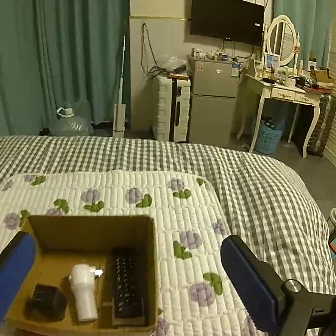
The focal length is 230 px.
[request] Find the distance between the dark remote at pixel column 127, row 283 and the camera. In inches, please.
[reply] 13.4 in
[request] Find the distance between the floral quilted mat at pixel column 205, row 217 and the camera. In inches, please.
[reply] 19.8 in
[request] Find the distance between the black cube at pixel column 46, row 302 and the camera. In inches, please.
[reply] 10.5 in
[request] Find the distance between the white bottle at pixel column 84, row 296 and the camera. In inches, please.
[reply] 12.4 in
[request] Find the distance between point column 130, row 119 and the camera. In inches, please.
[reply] 91.7 in
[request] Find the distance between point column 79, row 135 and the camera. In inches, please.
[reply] 65.6 in
